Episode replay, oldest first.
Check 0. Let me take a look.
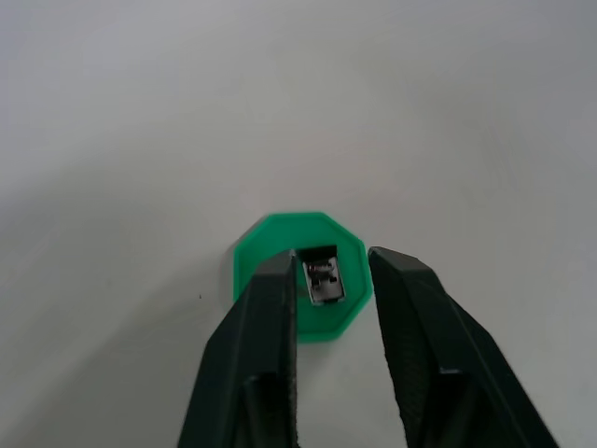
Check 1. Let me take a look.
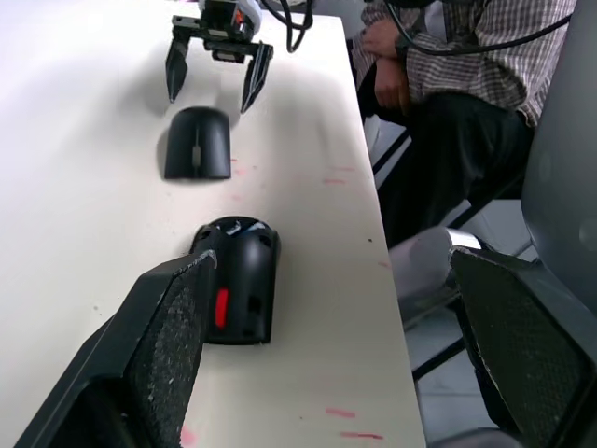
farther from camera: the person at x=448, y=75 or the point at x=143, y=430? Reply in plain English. That's the person at x=448, y=75.
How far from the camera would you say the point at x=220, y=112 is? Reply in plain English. The depth is 35.0 centimetres.
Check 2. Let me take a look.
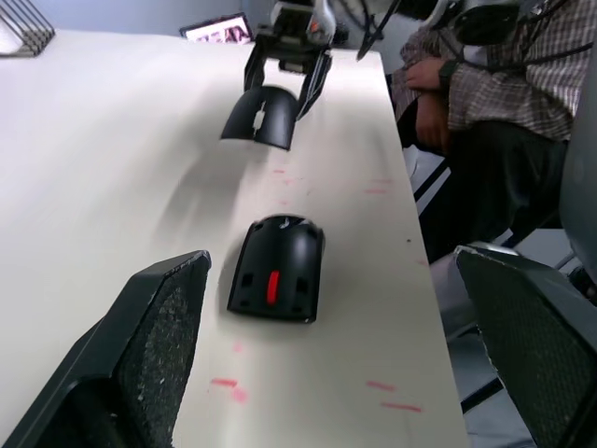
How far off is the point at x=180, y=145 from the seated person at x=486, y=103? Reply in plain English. Roughly 66.4 centimetres.
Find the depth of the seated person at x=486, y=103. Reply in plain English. Close to 76.5 centimetres.
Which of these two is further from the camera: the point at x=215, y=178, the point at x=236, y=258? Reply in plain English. That would be the point at x=215, y=178.
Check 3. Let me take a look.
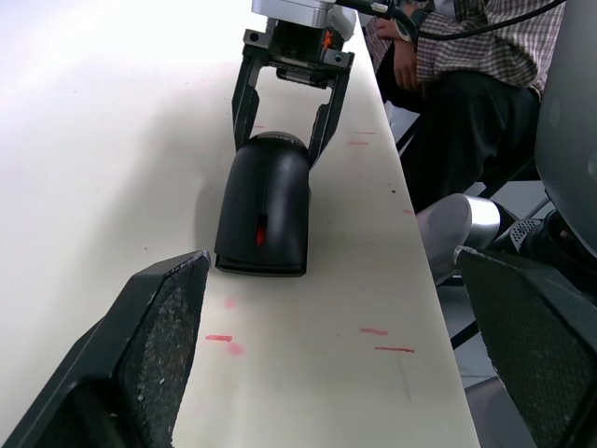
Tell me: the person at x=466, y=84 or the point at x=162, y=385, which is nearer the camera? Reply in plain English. The point at x=162, y=385.
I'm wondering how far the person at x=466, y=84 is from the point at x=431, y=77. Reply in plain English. ~8.4 centimetres
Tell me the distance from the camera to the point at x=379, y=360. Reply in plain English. 19.7 centimetres from the camera.
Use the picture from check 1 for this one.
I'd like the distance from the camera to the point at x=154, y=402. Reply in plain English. Roughly 6.3 centimetres.
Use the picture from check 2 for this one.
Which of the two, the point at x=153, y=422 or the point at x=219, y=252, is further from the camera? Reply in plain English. The point at x=219, y=252 lies farther out.
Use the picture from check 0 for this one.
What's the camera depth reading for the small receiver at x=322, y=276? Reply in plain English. Estimated at 11.8 centimetres.
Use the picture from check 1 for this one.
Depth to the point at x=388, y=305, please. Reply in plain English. Depth: 24.8 centimetres.
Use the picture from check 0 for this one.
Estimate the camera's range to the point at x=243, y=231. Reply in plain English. Maybe 13.0 centimetres.
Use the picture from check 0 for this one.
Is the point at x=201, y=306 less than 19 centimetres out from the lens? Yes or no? yes
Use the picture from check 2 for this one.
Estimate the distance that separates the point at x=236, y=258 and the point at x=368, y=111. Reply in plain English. About 31.8 centimetres apart.
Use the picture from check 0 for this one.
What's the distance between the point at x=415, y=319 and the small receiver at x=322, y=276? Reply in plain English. Best guess: 5.3 centimetres.
